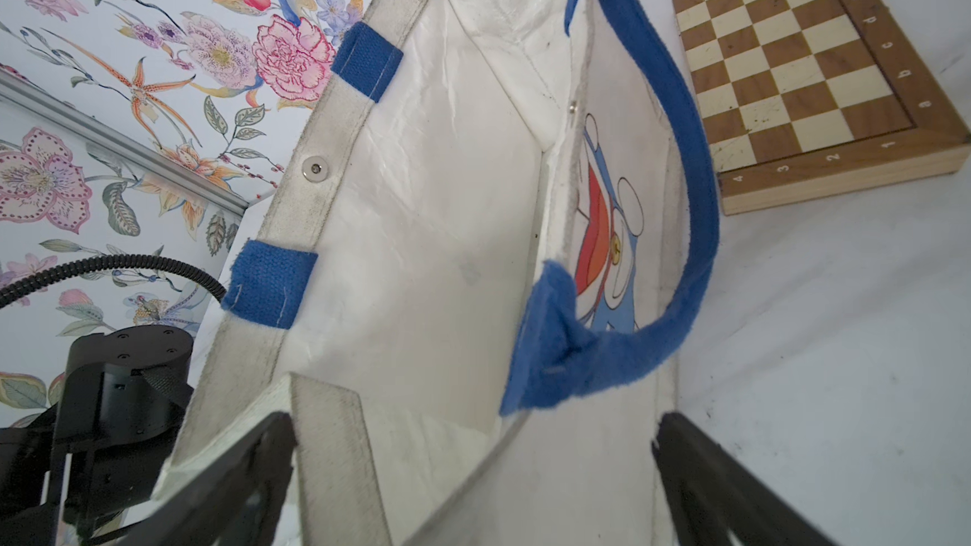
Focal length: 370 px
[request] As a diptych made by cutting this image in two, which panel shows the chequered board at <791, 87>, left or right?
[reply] Right
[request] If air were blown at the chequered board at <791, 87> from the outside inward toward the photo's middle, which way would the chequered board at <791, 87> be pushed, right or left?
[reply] Left
